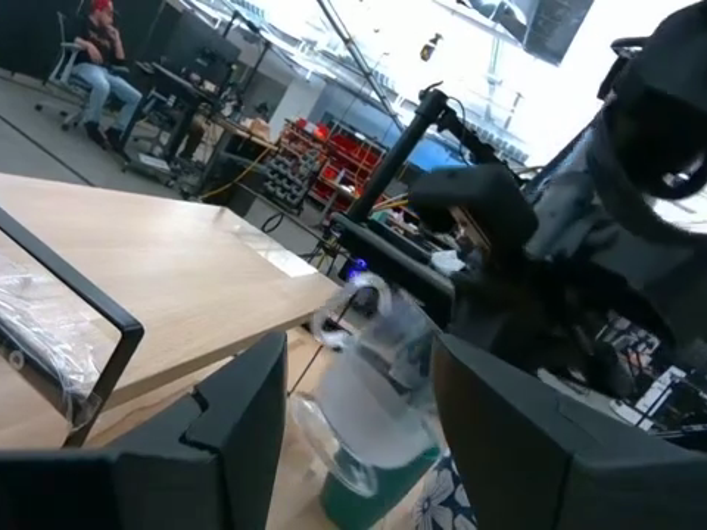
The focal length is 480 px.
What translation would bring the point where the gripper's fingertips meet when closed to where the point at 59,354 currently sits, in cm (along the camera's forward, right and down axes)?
(7.0, -11.9, 1.5)

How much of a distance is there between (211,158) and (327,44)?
142.8cm

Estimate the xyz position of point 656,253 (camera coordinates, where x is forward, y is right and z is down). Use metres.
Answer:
(0.240, 0.145, -0.005)

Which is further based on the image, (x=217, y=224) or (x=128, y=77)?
(x=128, y=77)

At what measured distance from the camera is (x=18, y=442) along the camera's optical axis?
0.27m

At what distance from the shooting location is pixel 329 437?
0.24 meters

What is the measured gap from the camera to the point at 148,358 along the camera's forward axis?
223mm

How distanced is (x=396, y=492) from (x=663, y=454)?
0.40m

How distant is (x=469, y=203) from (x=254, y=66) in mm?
4335

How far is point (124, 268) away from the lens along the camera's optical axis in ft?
0.97

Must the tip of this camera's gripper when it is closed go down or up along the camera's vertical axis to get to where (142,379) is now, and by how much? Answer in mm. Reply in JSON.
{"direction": "down", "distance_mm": 31}

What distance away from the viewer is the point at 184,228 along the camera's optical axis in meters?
0.45

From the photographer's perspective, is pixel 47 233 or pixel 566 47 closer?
pixel 47 233

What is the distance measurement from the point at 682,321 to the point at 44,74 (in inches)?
184.04

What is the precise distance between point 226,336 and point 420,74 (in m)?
4.21

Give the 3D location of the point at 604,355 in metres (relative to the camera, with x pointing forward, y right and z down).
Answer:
(0.284, 0.144, 0.052)

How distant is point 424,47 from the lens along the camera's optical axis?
4.07m

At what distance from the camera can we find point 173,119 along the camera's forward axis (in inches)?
147.09

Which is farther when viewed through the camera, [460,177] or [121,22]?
[121,22]

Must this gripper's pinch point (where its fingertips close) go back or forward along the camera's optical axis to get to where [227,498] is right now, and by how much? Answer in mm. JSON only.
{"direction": "back", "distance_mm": 51}

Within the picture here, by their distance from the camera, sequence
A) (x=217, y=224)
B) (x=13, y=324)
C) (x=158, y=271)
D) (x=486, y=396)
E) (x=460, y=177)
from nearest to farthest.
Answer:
(x=486, y=396) → (x=13, y=324) → (x=460, y=177) → (x=158, y=271) → (x=217, y=224)

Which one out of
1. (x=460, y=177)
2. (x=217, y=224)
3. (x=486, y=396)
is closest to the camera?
(x=486, y=396)

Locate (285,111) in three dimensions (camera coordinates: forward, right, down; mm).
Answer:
(4197, -614, -1362)

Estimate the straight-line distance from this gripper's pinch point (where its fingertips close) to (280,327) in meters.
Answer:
0.26

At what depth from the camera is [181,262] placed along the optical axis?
1.187 ft

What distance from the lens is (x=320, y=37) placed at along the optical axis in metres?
4.09

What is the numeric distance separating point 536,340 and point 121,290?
23.4 cm
